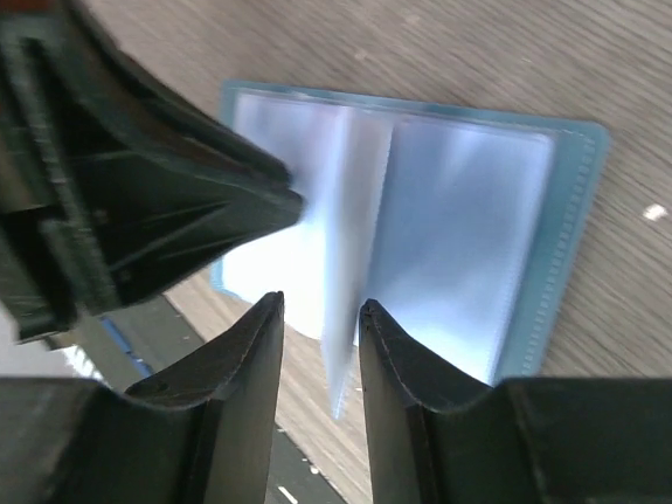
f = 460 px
Prompt: how much deeper in the frame is the spot at 247,82 than the spot at 630,123
Use cm. Roughly is fine.
Response: 7 cm

Prompt: How far from the spot at 215,282 is the spot at 630,123, in cm? Roughly is fine.
Response: 19 cm

Prompt: Can you tell how far the spot at 215,282 is from the camera, in cm? Roughly is fine.
Response: 24 cm

Prompt: What's the depth of the spot at 607,213 in this frame, in cm? Roughly is fine.
Response: 14 cm

Prompt: Depth order question: does the spot at 477,232 come after the spot at 228,442 going away from the camera?
Response: yep

Prompt: From the camera, how far is the spot at 334,131, in cm? Roughly is fine.
Response: 18 cm

Prompt: Could you tell me how far apart the spot at 477,232 and the spot at 228,442 really are, in cm? Roughly is fine.
Response: 12 cm

